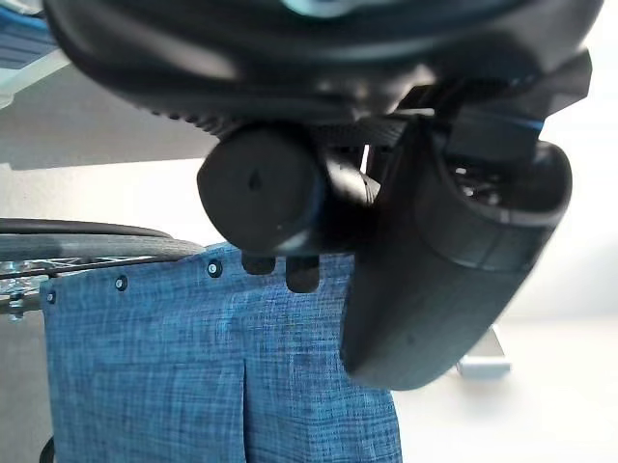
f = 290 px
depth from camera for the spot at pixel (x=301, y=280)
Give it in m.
About 0.142 meters
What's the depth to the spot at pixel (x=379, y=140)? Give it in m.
About 0.094 meters
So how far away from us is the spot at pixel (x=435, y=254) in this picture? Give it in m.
About 0.048 meters
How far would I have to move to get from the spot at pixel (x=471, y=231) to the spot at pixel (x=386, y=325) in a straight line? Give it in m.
About 0.030 meters
